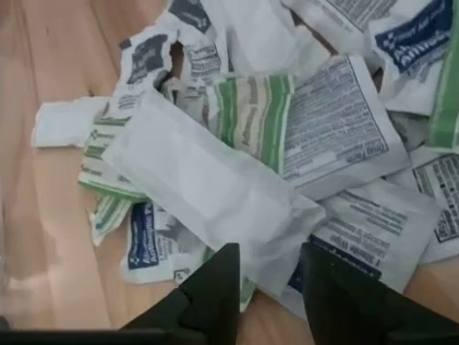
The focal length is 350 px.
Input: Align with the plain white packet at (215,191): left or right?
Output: Left
